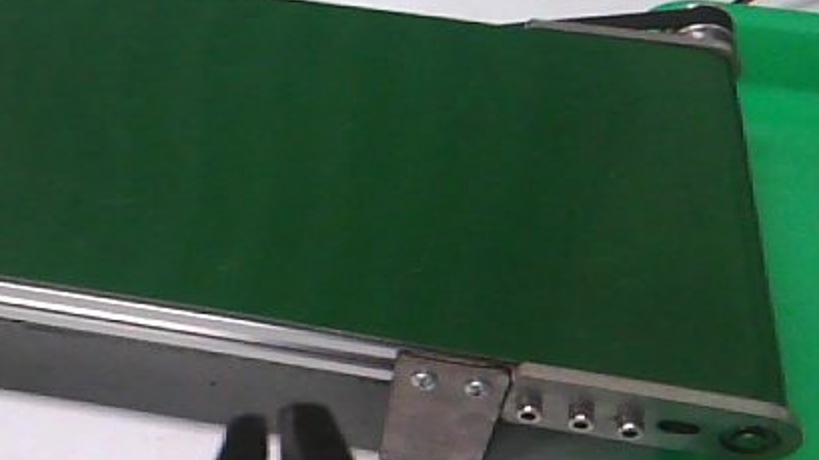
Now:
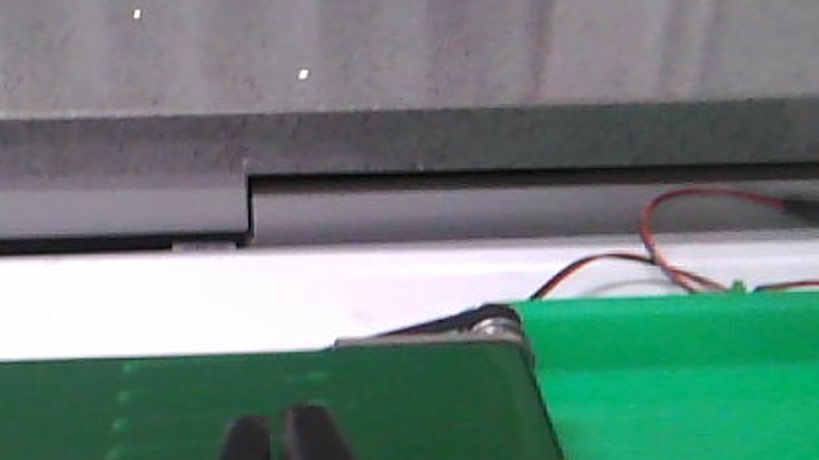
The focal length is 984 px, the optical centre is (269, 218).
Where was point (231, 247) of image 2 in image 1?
out of view
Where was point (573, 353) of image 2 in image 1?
[769, 69]
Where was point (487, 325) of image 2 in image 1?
[697, 29]
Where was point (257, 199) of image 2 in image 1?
out of view
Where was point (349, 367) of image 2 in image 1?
[538, 50]
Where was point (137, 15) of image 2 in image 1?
out of view
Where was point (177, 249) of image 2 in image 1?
out of view
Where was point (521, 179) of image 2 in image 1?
out of view
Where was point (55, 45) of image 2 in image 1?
out of view
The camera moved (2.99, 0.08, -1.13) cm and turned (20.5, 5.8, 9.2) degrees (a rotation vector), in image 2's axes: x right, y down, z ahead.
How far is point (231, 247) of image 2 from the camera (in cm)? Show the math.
Match in image 1: out of view, so can't triangulate
Depth ~ 59.4 cm
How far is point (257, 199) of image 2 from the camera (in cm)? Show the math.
Match in image 1: out of view, so can't triangulate
Depth ~ 57.8 cm
